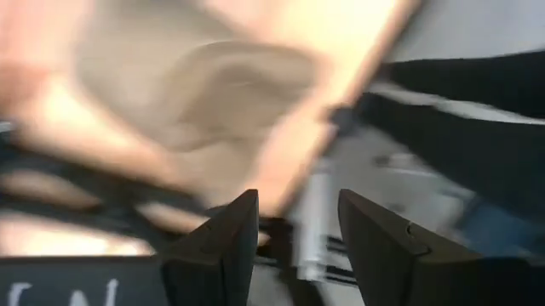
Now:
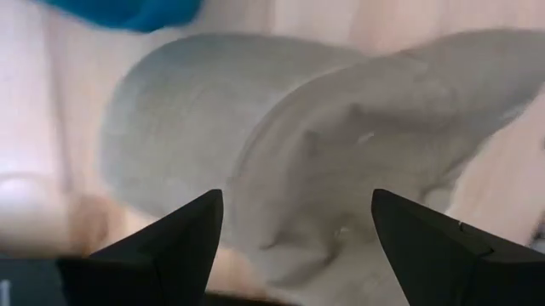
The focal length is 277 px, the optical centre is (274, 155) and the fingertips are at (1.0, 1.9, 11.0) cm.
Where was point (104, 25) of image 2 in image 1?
out of view
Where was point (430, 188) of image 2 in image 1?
[264, 124]
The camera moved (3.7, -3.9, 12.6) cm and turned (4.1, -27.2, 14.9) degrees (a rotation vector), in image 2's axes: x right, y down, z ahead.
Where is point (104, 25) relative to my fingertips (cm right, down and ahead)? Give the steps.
Same point in image 1: out of view, so can't triangulate
Depth ~ 10.9 cm
Right of the camera = (x - centre x) * depth / focal length = (104 - 274) * 10.9 / 277 = -6.7 cm
Down from the camera = (y - centre y) * depth / focal length = (25 - 155) * 10.9 / 277 = -5.1 cm
Offset = (right, down, depth) - fingertips = (-6.7, -5.1, 10.9) - (1.0, 1.9, 11.0) = (-7.7, -7.0, -0.1) cm
Between the fingers? no
